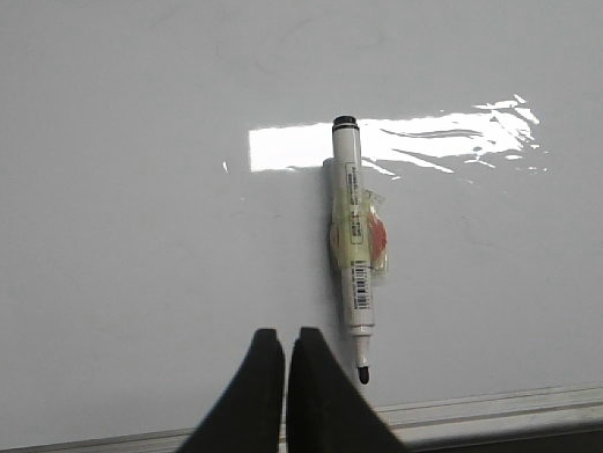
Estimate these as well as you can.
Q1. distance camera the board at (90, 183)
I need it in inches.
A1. 12.0 in.

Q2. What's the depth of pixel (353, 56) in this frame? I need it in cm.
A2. 35.3 cm.

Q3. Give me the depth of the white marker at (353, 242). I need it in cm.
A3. 28.6 cm.

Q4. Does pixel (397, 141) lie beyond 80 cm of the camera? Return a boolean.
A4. False

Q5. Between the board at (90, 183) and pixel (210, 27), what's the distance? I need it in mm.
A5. 121 mm.

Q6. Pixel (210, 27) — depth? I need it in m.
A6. 0.346 m.

